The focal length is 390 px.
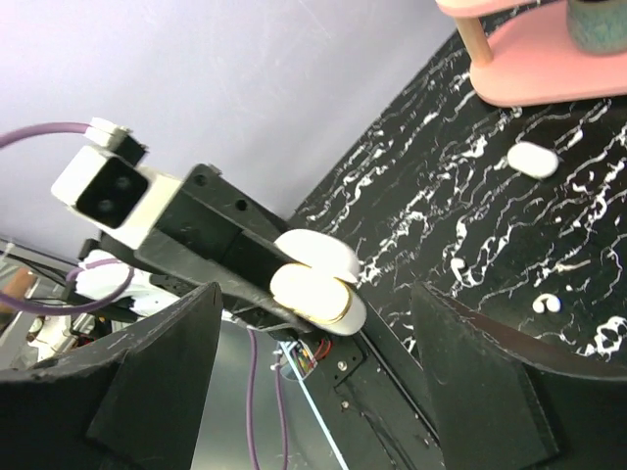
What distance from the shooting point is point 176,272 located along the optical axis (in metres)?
0.237

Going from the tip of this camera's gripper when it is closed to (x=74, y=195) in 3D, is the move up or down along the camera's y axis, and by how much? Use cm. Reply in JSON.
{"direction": "up", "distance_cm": 4.5}

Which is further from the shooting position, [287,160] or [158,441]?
[287,160]

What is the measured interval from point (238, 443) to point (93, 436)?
655 millimetres

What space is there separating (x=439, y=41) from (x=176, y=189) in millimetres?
693

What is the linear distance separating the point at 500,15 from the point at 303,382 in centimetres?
72.5

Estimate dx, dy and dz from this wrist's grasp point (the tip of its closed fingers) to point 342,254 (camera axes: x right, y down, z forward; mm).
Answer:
(14, -12, 39)

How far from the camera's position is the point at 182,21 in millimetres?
576

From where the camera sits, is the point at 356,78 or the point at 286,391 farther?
the point at 356,78

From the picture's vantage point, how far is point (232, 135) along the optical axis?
70.9cm

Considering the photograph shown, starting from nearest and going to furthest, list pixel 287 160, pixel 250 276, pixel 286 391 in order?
pixel 250 276 < pixel 286 391 < pixel 287 160

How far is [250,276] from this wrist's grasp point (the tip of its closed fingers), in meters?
0.130

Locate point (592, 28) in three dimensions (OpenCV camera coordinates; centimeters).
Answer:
(33.6, -25.7, 46.4)

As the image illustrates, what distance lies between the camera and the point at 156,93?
616 millimetres

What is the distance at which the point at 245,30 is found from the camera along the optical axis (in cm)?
61.9

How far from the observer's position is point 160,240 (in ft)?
0.791

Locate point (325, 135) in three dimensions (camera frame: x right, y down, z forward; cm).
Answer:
(1.7, -21.3, 79.1)

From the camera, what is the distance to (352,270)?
18.8 centimetres

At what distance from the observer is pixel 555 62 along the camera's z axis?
539 millimetres

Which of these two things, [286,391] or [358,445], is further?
[286,391]

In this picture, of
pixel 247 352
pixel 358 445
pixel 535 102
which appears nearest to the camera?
pixel 358 445

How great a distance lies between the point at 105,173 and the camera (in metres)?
0.233

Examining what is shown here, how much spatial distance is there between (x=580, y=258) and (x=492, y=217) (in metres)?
0.121

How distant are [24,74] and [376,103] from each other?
587 mm

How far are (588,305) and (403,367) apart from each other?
0.236 metres

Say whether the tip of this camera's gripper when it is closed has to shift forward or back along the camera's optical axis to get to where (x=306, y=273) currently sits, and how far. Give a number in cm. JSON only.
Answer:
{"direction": "forward", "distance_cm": 4.6}

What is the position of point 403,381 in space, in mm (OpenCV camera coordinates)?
(117, 193, 520)
